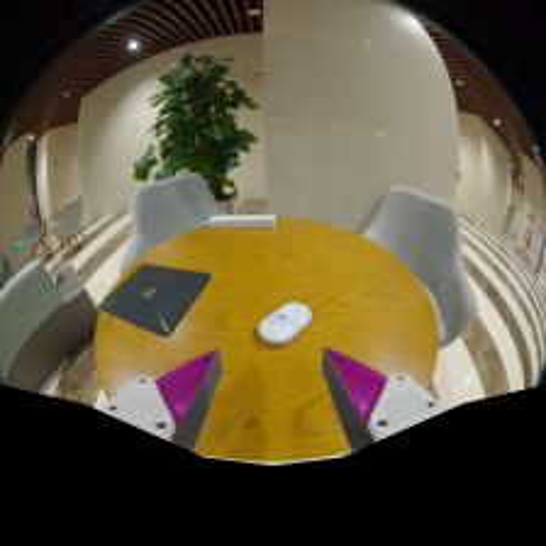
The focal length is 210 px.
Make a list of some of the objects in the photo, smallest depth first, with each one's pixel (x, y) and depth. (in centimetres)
1. white computer mouse: [288, 320]; 35.6 cm
2. black mouse pad: [157, 298]; 42.6 cm
3. white rectangular box: [223, 220]; 72.9 cm
4. gray chair: [420, 230]; 97.6 cm
5. gray chair: [164, 210]; 114.5 cm
6. green potted plant: [196, 130]; 125.4 cm

